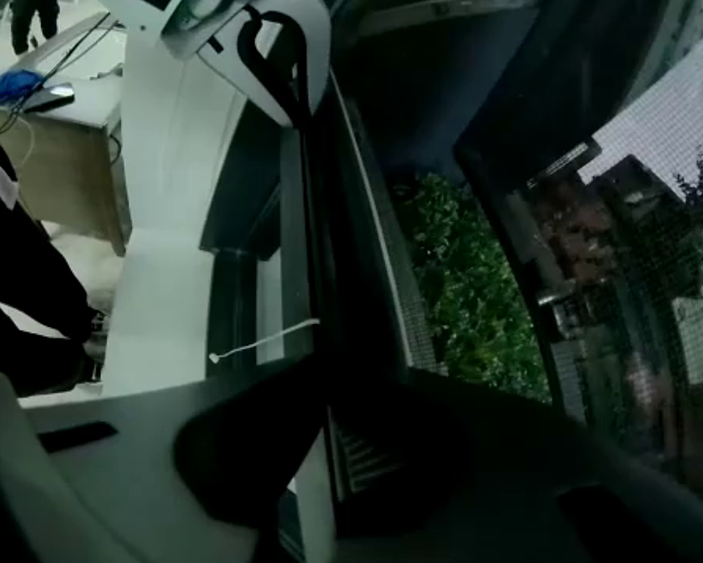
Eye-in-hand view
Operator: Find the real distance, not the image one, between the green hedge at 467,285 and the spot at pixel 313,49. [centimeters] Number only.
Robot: 53.6
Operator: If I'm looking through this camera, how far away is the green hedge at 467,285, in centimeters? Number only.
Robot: 53.2
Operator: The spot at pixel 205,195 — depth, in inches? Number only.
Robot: 21.5
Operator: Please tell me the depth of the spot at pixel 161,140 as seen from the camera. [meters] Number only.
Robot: 0.352
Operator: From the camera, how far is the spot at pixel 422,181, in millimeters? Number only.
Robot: 580
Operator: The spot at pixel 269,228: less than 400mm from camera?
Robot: no
